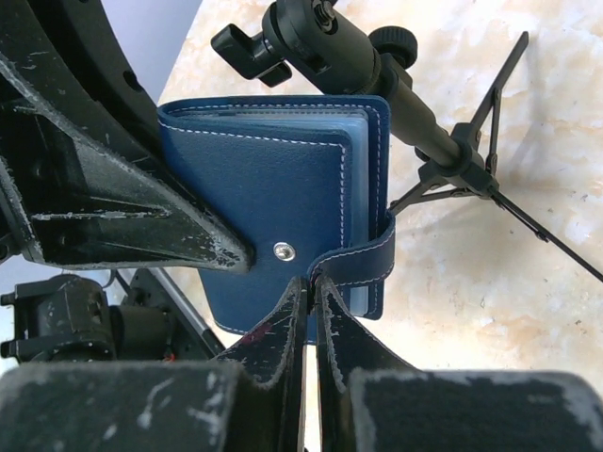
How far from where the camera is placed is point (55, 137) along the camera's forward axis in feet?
0.478

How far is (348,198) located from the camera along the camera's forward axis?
13.7 cm

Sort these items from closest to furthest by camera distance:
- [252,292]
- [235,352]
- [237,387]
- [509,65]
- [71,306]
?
[237,387]
[235,352]
[252,292]
[509,65]
[71,306]

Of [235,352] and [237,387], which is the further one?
[235,352]

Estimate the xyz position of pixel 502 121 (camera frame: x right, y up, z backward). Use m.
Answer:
(0.138, 0.072, -0.271)

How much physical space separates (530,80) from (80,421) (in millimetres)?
308

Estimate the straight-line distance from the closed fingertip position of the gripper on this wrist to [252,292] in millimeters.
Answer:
35

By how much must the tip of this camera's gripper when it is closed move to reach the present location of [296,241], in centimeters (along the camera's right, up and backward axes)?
(-0.6, 1.6, -0.1)

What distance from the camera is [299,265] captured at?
0.511 ft

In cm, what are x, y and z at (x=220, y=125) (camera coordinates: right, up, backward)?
(-2.6, 3.3, -13.4)

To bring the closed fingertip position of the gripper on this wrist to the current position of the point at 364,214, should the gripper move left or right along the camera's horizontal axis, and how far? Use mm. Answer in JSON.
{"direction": "right", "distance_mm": 18}

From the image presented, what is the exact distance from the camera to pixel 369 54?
0.131m

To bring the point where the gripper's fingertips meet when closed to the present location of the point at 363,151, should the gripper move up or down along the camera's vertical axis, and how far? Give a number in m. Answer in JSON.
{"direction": "up", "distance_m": 0.046}

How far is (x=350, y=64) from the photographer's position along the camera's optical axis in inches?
5.01

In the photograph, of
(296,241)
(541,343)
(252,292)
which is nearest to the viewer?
(296,241)

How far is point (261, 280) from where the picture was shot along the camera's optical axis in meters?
0.166

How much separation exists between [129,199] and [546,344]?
9.27 inches

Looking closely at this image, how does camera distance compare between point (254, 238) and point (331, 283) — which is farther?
point (254, 238)

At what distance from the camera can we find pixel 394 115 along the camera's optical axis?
0.158 metres

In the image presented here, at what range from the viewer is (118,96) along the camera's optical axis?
0.152m

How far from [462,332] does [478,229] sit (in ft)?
0.230

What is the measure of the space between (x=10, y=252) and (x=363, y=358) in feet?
0.474

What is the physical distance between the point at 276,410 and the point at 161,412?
0.056ft

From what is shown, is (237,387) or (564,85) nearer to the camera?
(237,387)

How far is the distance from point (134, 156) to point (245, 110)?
41 mm

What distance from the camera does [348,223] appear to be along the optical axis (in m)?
0.142

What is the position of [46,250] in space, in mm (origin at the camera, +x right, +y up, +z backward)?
(-96, -9, -158)
